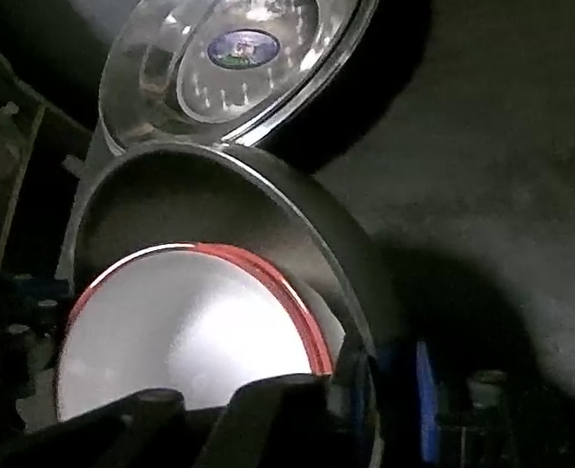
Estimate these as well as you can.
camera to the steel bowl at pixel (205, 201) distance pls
~17.8 centimetres
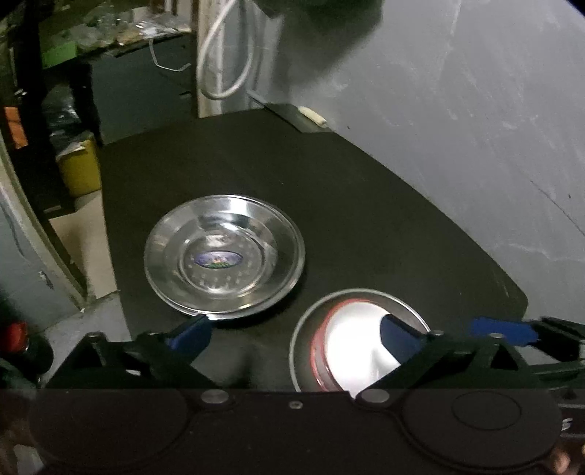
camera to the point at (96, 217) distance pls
~123.6 centimetres
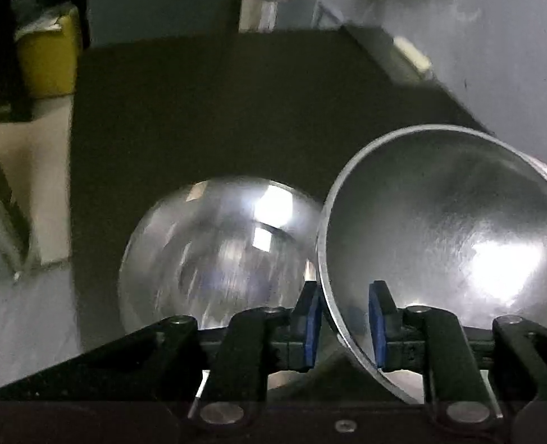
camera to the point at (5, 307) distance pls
~100.4 centimetres
